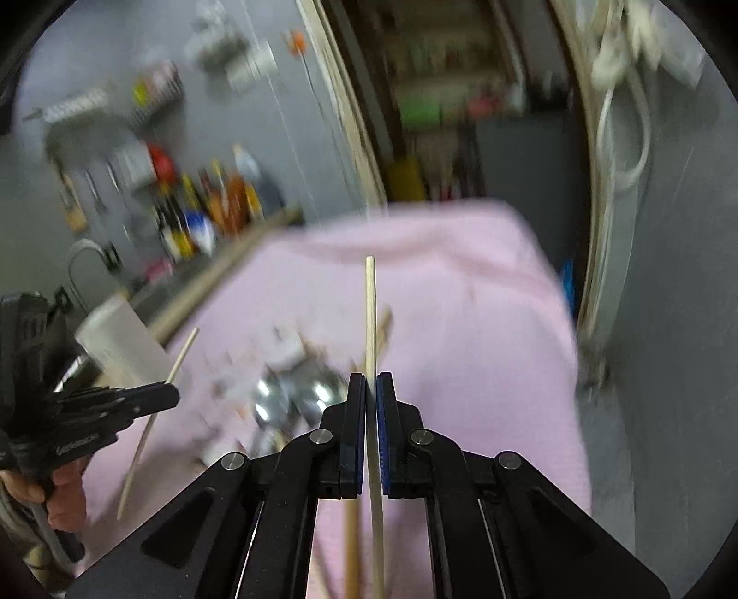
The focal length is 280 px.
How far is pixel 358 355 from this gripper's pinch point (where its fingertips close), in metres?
0.115

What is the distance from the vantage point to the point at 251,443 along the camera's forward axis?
0.633ft

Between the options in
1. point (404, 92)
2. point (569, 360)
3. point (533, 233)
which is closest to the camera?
point (569, 360)

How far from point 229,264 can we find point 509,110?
1.147m

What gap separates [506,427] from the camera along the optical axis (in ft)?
0.469

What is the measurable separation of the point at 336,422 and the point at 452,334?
15.8 centimetres

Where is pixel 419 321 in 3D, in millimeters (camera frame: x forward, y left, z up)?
(252, -48, -13)

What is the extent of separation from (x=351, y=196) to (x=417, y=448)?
2.662 feet

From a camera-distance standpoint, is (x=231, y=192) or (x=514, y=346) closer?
(x=514, y=346)

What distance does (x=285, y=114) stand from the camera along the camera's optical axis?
2.159 ft

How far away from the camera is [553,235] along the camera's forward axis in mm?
1023

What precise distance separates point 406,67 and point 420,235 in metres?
1.869

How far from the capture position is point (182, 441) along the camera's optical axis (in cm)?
20.4

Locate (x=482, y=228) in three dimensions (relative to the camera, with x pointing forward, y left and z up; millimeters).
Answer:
(310, -139, 95)

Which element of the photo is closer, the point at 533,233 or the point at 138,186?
the point at 138,186

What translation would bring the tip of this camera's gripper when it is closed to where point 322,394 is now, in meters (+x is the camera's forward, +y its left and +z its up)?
(0.073, 0.034, -0.028)

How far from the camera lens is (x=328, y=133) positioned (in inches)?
26.92

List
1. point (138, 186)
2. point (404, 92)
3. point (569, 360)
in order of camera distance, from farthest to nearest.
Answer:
point (404, 92) → point (138, 186) → point (569, 360)

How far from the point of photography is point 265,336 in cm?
30.6

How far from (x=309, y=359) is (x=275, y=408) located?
60mm

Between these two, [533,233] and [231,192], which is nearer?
[231,192]

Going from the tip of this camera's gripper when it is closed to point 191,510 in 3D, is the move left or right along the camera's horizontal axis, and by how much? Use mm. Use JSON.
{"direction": "left", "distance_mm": 43}

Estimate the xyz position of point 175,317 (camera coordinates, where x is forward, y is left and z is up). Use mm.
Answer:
(447, 357, -18)

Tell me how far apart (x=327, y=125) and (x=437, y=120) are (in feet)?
4.287

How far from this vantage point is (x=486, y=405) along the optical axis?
16.1cm

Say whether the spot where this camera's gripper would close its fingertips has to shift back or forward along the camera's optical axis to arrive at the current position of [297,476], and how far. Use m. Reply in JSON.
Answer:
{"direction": "back", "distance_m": 0.070}

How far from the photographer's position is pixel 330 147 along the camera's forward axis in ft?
2.326
